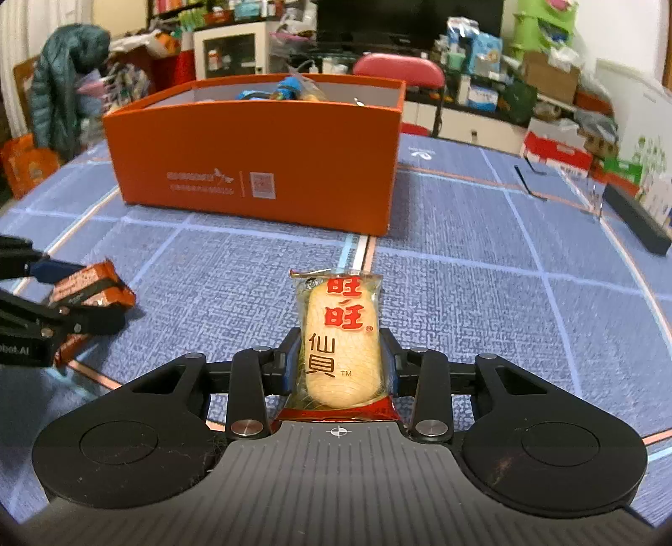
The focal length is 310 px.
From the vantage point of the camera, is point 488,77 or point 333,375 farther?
point 488,77

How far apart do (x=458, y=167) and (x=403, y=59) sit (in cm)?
70.2

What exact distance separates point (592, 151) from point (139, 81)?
225.1 cm

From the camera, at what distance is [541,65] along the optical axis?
1.018 m

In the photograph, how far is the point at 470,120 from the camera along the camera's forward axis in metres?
1.220

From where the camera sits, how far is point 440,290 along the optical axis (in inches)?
7.93

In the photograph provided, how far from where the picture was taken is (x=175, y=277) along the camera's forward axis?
20.3 cm

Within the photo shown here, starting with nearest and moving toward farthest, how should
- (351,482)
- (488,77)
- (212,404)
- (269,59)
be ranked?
(351,482)
(212,404)
(488,77)
(269,59)

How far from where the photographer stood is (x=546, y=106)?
43.90 inches

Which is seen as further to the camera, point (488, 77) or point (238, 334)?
point (488, 77)

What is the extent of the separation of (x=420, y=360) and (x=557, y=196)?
0.377 metres

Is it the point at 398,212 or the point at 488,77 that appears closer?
the point at 398,212

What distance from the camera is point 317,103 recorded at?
18.2 cm

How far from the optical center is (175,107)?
0.193m

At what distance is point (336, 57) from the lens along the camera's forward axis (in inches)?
48.75

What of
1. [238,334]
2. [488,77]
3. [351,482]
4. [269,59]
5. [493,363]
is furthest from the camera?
[269,59]

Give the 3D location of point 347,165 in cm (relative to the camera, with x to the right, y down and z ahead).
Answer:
(0.8, -7.4, 20.8)

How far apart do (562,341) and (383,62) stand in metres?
0.970

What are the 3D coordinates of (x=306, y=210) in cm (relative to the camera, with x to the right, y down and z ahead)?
(-2.3, -4.8, 24.0)

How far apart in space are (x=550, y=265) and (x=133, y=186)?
400 mm

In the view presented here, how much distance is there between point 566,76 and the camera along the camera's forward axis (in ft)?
3.261

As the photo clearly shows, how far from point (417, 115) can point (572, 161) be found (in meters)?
0.763

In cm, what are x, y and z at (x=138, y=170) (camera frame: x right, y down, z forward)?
(-18.9, -9.6, 24.4)
